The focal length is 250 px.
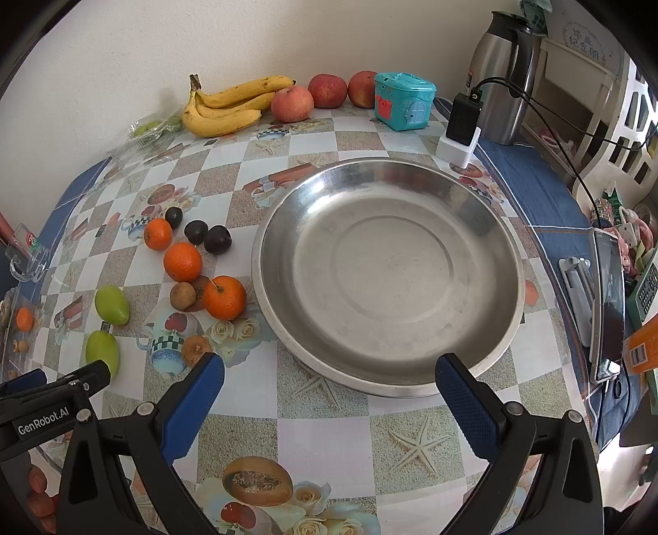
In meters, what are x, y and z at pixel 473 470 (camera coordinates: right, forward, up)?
(0.111, 0.128, -0.142)

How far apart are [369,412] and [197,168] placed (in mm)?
384

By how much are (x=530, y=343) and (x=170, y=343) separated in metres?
0.333

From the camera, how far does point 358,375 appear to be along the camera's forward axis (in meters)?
0.152

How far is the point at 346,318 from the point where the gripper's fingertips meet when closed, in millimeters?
73

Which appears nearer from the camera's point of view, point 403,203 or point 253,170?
point 403,203

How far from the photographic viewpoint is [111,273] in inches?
9.48

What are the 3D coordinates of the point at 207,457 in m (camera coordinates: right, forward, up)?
(-0.094, 0.146, -0.136)

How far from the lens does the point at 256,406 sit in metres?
0.169

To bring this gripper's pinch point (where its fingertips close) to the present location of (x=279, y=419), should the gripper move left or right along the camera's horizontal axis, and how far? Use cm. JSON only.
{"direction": "left", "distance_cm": 3.6}

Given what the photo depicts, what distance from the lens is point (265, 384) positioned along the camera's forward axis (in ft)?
0.584

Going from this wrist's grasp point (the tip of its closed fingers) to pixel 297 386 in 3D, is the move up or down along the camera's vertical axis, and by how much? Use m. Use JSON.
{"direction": "down", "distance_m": 0.041}

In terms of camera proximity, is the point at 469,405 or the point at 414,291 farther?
the point at 414,291

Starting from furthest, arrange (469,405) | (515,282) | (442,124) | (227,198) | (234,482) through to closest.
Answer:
(442,124) > (227,198) > (515,282) > (234,482) > (469,405)

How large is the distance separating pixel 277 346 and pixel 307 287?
57 millimetres

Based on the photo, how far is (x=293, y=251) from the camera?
0.227 metres

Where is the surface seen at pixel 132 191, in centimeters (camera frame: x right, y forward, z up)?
(-34.1, 32.2, 16.0)

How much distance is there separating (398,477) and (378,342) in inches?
4.20

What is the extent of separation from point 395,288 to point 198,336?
16.8 centimetres

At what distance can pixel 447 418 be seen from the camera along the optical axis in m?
0.154

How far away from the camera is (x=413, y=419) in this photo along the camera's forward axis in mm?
157

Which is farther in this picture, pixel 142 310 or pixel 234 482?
pixel 142 310

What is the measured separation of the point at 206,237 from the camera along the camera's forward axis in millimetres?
229

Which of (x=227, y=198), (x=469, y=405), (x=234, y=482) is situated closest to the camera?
(x=469, y=405)

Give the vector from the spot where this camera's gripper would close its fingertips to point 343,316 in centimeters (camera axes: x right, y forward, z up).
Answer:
(1.2, 7.2, 1.0)

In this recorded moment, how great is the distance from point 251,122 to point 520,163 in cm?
47.7

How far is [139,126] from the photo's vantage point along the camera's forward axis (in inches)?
15.84
